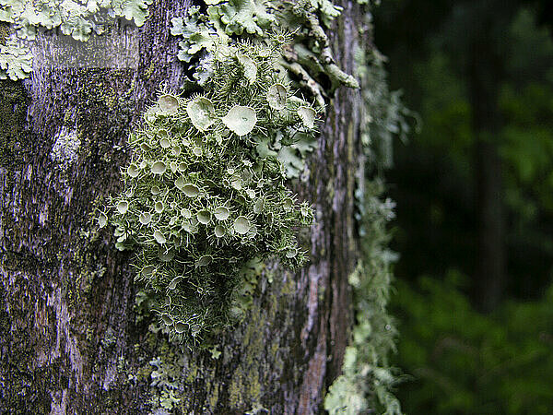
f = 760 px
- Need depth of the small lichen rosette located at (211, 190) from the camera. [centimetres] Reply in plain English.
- In camera coordinates, the small lichen rosette located at (211, 190) has a depth of 22 centimetres.
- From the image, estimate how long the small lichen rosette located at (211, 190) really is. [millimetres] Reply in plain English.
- The maximum extent of the small lichen rosette located at (211, 190) is roughly 85 millimetres.
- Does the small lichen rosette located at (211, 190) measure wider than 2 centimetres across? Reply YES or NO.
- YES
